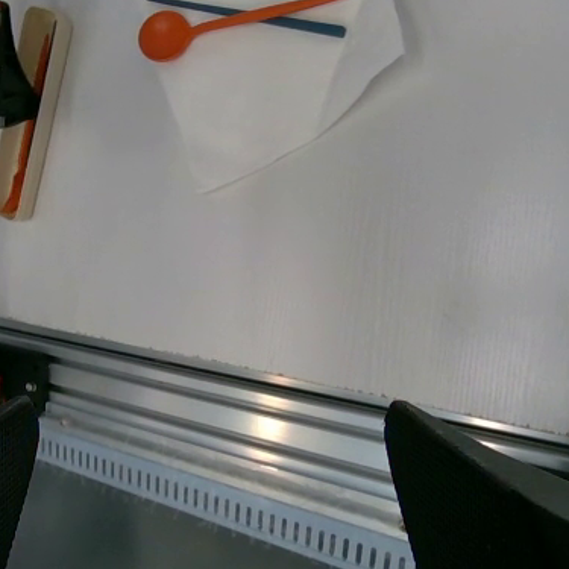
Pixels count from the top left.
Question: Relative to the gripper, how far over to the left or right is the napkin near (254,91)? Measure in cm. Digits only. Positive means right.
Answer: 2.9

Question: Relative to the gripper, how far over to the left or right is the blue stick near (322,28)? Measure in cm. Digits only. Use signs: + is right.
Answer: 7.6

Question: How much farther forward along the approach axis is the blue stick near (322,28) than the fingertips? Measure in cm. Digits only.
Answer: 36.0

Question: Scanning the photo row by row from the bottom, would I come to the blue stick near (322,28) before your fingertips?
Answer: no

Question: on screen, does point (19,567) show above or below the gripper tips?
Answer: below

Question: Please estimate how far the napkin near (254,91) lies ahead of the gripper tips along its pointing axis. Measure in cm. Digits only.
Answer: 35.7

